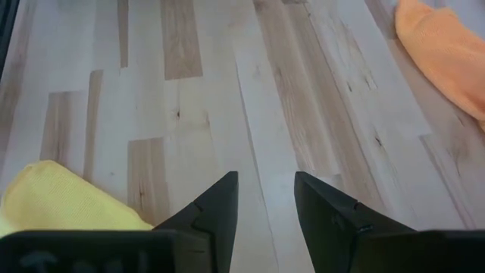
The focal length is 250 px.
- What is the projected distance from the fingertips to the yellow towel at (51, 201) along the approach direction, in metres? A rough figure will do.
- Looks like 0.10 m.
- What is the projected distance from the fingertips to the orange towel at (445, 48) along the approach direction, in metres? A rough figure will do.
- Looks like 0.23 m.
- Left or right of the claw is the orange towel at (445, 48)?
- Right, no doubt.
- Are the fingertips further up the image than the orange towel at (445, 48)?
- No.
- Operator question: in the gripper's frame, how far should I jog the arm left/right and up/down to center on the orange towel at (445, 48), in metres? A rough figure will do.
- Go 0.24 m right and 0.05 m up.
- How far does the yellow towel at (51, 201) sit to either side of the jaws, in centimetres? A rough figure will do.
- It's 19 cm left.
